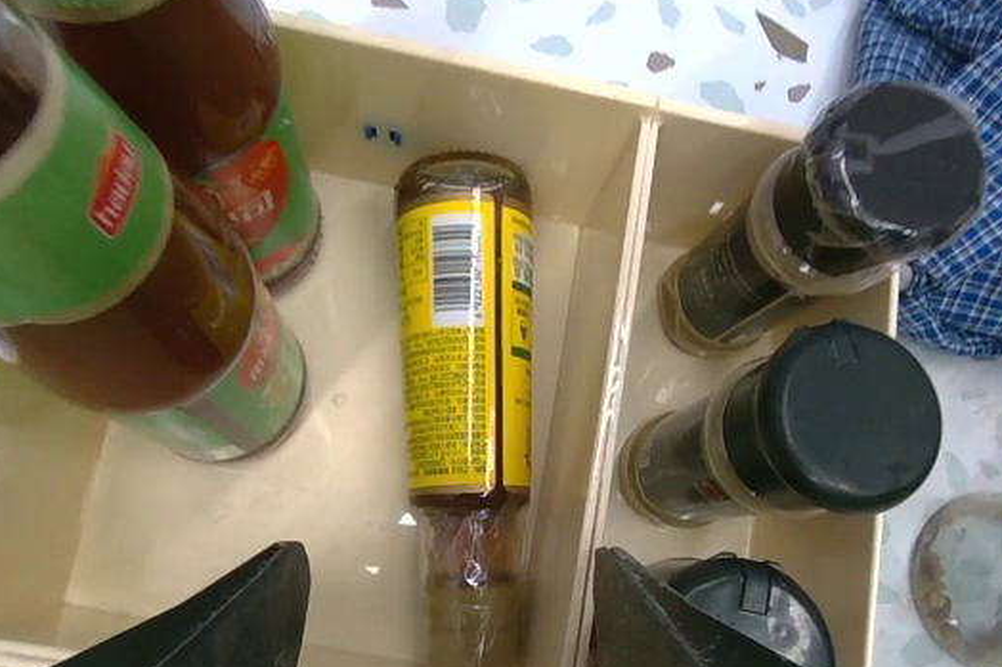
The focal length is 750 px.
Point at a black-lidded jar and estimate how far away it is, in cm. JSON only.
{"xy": [828, 423], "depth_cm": 15.3}
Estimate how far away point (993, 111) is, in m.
0.237
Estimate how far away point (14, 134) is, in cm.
8.8
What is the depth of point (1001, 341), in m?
0.267
